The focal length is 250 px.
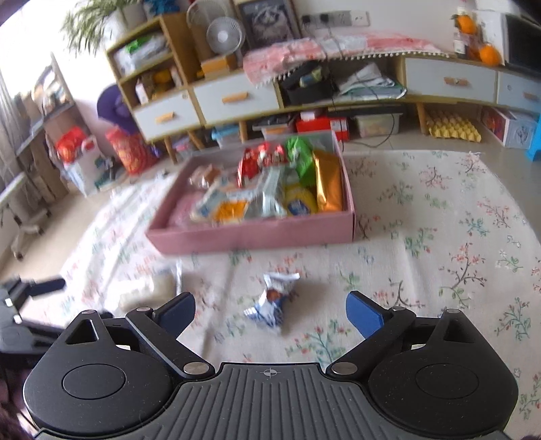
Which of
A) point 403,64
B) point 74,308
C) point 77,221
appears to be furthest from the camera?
point 77,221

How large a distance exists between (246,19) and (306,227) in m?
1.21

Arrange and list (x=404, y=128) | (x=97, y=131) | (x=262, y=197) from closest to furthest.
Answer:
(x=262, y=197) < (x=404, y=128) < (x=97, y=131)

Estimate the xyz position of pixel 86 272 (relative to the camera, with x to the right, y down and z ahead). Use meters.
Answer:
(-0.322, 0.068, 0.349)

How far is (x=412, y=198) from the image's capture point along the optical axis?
0.29 meters

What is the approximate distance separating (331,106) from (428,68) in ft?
1.53

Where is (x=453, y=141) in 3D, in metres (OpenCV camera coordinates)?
(0.837, -0.421, 0.882)

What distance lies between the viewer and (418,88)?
783 mm

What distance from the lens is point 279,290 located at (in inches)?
9.43

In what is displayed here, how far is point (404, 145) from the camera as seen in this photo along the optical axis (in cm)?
93.4

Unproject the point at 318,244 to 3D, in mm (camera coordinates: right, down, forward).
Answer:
(52, 12, 277)

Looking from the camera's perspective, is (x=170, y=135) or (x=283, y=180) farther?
(x=170, y=135)

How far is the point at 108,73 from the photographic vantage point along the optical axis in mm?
1130

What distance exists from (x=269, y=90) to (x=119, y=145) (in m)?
0.99

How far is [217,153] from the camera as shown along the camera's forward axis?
418mm

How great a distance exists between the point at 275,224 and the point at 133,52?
1.22m

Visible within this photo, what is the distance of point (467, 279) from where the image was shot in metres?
0.20

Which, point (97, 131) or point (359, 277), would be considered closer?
point (359, 277)

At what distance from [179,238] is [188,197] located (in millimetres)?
88

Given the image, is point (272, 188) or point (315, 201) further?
point (315, 201)

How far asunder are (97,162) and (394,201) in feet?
6.19

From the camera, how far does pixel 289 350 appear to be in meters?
0.20

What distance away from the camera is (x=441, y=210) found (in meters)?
0.27
